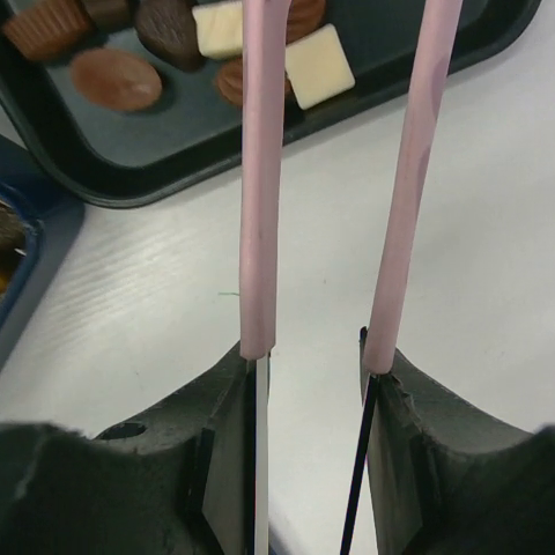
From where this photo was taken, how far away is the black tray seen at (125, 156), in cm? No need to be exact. Looks like 24cm.
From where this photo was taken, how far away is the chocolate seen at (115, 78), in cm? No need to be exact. Looks like 21cm.
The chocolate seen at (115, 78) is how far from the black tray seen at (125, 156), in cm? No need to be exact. Somewhere around 4cm.
